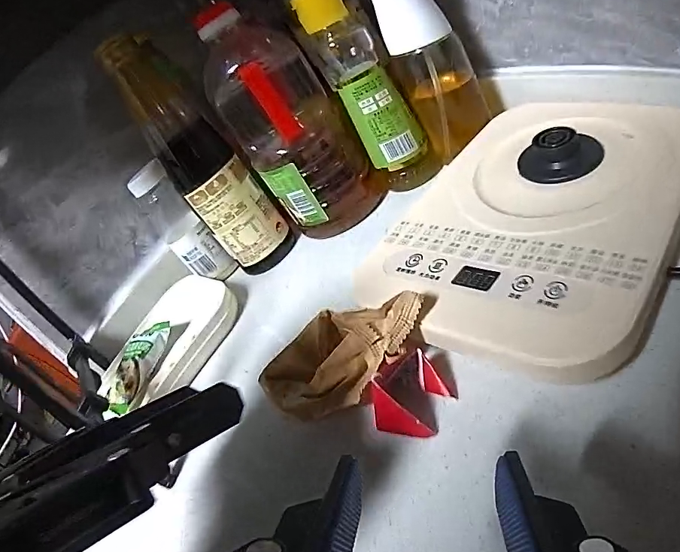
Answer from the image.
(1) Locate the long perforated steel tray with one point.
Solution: can't see any long perforated steel tray
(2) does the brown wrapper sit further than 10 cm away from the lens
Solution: yes
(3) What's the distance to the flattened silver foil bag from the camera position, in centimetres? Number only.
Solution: not in frame
